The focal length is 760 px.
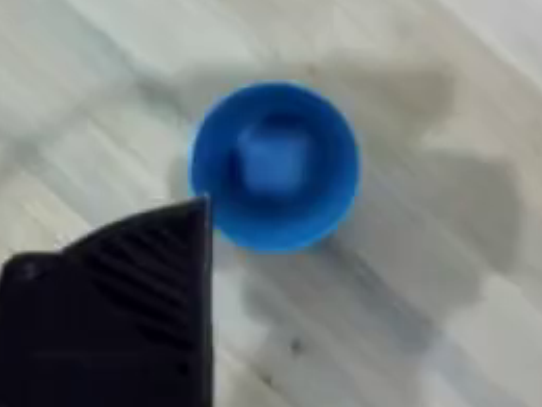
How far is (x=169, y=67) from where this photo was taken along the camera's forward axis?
0.441 metres

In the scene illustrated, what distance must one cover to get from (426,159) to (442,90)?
0.041 meters

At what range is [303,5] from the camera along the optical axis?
0.442 m

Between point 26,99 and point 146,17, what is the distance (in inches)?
3.42

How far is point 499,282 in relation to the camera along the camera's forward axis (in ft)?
1.465

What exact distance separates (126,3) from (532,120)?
24.5 centimetres

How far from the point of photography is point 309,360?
1.463 feet

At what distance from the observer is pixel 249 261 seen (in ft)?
1.456

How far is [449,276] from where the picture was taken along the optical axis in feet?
1.463

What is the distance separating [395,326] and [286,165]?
119mm

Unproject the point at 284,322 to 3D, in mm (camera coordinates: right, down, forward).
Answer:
(7, 69, 445)

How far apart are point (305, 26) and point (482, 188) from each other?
0.138m

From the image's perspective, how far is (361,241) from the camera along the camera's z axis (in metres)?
0.445

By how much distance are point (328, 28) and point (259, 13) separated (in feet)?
0.134

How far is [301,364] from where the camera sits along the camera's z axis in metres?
0.446

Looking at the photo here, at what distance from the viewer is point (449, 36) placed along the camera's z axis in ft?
1.455

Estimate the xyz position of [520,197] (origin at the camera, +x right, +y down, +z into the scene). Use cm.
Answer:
(14.1, -0.4, 44.6)

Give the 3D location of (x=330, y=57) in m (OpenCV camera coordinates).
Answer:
(0.034, -0.085, 0.443)
